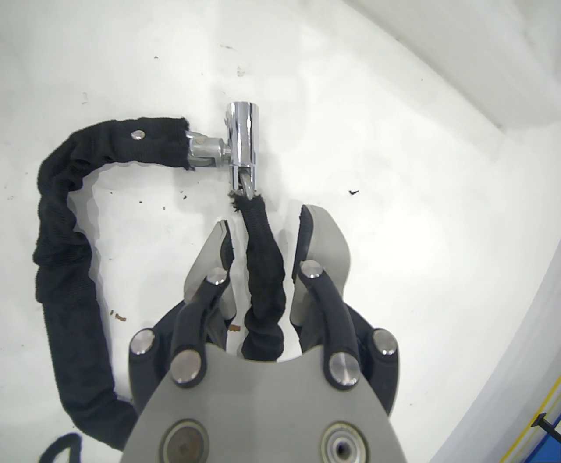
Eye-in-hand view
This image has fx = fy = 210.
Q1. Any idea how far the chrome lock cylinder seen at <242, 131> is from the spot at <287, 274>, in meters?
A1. 0.100 m.

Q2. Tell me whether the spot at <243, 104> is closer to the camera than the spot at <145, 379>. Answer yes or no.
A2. No.

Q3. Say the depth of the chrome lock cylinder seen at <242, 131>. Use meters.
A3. 0.115 m.

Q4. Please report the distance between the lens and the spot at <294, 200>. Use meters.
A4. 0.144 m.

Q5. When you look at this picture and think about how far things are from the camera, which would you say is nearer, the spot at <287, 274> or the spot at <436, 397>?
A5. The spot at <287, 274>.

